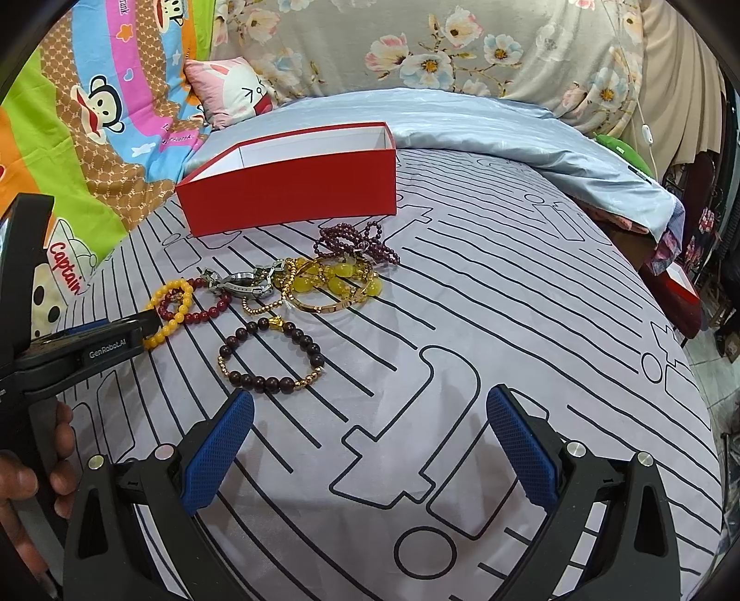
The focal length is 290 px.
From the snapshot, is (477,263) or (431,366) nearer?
(431,366)

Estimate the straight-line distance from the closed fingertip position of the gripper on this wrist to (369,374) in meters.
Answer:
0.020

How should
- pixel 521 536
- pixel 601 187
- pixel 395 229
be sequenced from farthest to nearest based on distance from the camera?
pixel 601 187, pixel 395 229, pixel 521 536

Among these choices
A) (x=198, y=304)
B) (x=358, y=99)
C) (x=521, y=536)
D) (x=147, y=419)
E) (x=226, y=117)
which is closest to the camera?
(x=521, y=536)

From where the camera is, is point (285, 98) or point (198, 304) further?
point (285, 98)

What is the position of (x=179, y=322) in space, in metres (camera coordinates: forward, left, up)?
(0.176, 0.141, -0.009)

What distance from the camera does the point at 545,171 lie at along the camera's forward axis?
427 millimetres

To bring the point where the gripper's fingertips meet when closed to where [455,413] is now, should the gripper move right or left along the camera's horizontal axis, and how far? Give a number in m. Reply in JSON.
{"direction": "right", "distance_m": 0.039}

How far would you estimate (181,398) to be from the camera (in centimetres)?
13.7

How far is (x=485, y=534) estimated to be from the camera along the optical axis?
0.086m

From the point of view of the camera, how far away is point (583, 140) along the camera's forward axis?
0.662 m

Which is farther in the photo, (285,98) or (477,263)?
(285,98)

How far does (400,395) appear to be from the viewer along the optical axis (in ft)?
0.454

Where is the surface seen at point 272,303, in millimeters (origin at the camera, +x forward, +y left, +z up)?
(192, 69, 6)

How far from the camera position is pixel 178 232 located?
28.6 centimetres

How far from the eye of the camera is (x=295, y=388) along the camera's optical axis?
5.66 inches

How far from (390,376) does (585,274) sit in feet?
0.612

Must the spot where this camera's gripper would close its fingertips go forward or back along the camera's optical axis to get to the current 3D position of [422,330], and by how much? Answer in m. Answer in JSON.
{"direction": "forward", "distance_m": 0.038}

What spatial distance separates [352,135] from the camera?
1.162 ft

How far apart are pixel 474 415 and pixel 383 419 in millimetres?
44

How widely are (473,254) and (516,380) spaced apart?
11.3cm

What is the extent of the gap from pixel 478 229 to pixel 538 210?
102 millimetres

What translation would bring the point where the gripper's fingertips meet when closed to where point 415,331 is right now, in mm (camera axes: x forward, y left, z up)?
(37, -25, 25)

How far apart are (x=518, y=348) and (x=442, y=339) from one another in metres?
0.047

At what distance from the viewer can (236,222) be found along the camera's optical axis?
0.860ft

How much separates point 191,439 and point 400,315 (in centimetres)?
13.5

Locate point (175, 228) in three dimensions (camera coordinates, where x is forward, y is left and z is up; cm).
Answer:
(29.7, 25.5, 10.8)
